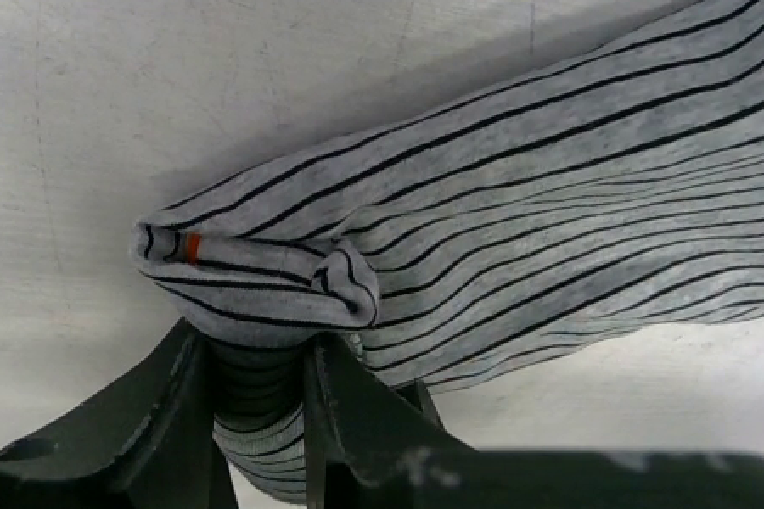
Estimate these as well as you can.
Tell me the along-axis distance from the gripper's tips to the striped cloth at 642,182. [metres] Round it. Looks like 0.02 m.
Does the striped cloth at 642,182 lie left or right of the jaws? It's right for the striped cloth at 642,182.
